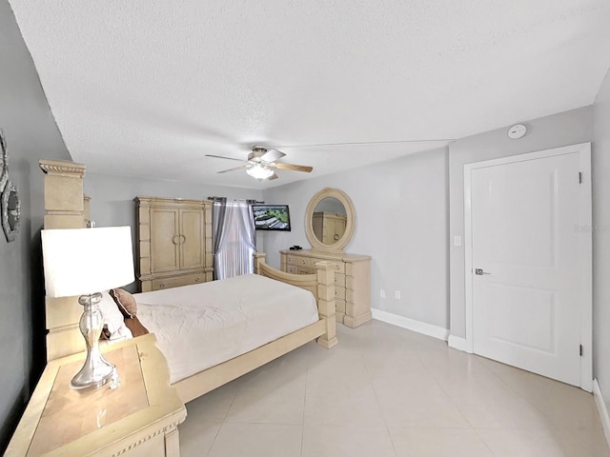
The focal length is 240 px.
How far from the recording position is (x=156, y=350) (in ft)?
4.18

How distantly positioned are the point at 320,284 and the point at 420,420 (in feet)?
4.73

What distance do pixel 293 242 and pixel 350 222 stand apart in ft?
5.24

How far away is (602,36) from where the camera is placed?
1.21 meters

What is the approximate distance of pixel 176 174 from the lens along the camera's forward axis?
3.98 m

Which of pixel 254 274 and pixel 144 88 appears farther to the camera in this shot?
pixel 254 274

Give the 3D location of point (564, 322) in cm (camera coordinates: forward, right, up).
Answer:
(204, 222, -80)

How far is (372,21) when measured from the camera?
3.44 ft

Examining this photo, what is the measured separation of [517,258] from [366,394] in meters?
1.89

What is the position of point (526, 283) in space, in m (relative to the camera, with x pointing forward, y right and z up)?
(2.22, 2.06, -0.51)

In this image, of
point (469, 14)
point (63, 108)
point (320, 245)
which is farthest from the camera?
point (320, 245)

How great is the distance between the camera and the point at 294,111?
1.85m

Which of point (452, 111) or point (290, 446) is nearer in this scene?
point (290, 446)

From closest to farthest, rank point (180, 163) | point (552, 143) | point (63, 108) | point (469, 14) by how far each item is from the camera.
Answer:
point (469, 14) < point (63, 108) < point (552, 143) < point (180, 163)

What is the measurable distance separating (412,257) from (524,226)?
122 cm

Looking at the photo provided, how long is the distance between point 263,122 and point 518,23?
1.63 m

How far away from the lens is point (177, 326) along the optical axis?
5.94 ft

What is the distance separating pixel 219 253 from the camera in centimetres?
489

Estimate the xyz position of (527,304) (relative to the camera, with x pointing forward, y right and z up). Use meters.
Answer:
(2.23, 2.07, -0.71)

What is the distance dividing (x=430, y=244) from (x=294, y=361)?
2.13m

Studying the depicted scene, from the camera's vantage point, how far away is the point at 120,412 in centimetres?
82

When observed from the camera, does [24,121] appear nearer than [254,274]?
Yes

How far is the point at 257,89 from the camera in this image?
1.55 m
